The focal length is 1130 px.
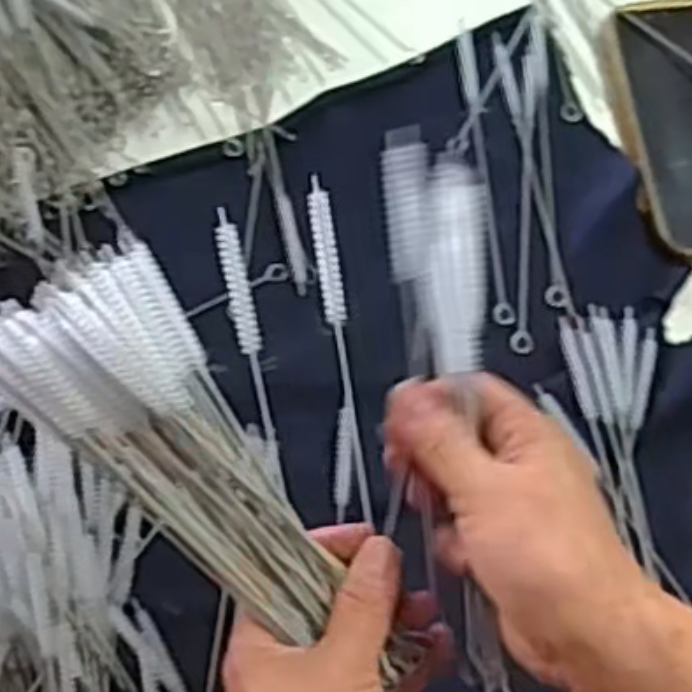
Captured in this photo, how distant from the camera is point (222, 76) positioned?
2.235 ft

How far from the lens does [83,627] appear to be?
0.574m

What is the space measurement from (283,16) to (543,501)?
15.74 inches

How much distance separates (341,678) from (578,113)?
418 millimetres

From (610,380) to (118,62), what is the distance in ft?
1.097

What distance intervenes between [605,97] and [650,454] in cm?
21.9

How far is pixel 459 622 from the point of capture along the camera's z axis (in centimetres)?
46.5

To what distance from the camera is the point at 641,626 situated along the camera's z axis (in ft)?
1.245

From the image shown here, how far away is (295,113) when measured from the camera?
26.60 inches

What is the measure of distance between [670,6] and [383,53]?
181 millimetres

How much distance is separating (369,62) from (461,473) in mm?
349

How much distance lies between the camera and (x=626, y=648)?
38.0 centimetres

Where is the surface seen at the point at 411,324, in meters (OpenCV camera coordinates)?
(0.025, -0.009, 0.444)

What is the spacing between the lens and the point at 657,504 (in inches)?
25.07

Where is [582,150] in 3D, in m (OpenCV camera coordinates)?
(0.141, -0.119, 0.694)

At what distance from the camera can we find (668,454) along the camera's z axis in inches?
25.38

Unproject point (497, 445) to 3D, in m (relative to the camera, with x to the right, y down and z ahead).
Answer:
(0.055, 0.035, 0.431)

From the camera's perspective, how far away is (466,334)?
434 mm
